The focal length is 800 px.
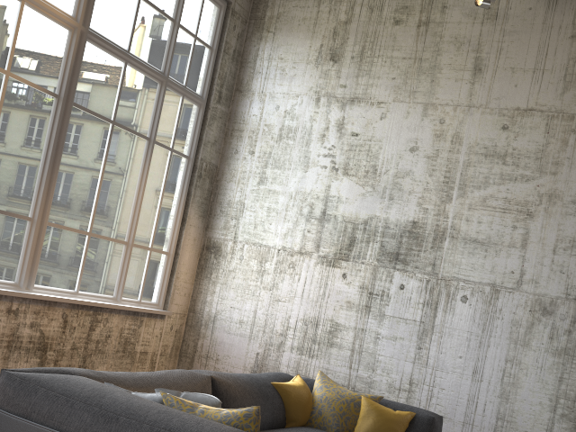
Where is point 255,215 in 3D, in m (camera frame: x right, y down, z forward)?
(-0.36, 0.00, 8.58)

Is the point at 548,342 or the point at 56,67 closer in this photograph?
the point at 56,67

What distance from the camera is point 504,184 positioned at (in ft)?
24.9

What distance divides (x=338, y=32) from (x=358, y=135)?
1.15 m

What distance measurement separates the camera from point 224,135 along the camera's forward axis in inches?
351

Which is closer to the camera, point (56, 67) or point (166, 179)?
point (56, 67)

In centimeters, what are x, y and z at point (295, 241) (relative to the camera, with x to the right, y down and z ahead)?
(8, 27, 833)

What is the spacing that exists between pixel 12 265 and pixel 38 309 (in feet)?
1.52

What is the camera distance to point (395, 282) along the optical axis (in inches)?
308

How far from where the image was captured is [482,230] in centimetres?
759

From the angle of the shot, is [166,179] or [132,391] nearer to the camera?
[132,391]

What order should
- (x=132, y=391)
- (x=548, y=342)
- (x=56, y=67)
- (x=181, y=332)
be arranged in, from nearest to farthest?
(x=132, y=391), (x=56, y=67), (x=548, y=342), (x=181, y=332)

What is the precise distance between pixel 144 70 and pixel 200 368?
3201 mm

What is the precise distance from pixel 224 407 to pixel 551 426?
3.76m

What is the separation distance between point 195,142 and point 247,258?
135 centimetres

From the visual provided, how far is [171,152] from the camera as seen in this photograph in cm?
812

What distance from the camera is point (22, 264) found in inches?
251

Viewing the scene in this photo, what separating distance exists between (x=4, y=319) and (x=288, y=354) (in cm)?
304

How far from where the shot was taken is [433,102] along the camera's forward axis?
8.01m

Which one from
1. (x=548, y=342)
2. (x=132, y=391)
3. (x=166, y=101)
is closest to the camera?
(x=132, y=391)

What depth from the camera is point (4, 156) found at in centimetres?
608

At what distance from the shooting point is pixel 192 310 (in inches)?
342

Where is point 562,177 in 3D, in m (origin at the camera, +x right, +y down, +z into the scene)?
(2.45, -0.33, 7.39)
